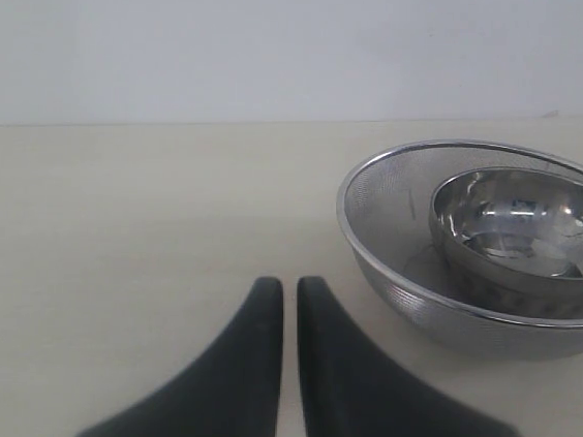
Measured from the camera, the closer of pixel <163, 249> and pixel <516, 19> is pixel <163, 249>.
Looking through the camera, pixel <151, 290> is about 39.8 cm away.
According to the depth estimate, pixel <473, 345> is 29.7 cm from the camera.
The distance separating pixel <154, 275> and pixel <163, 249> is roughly 3.4 cm.
